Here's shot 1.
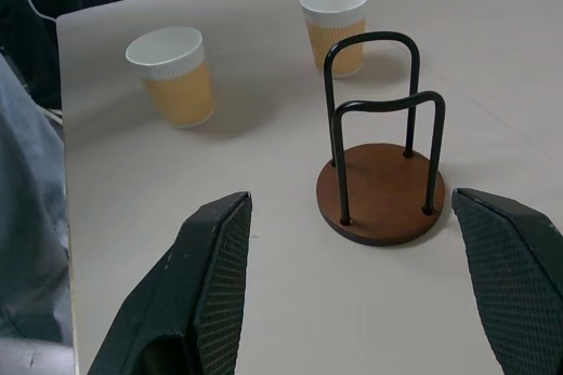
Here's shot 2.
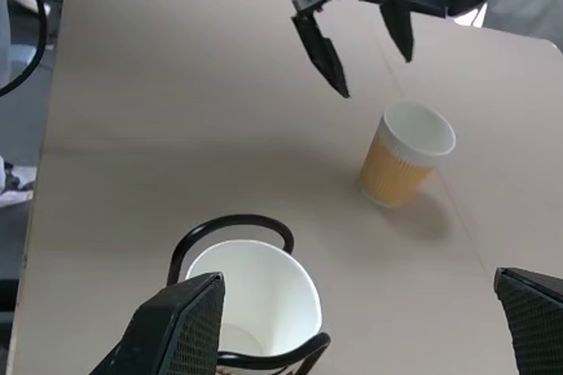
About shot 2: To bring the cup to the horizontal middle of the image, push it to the left.
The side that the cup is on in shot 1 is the left.
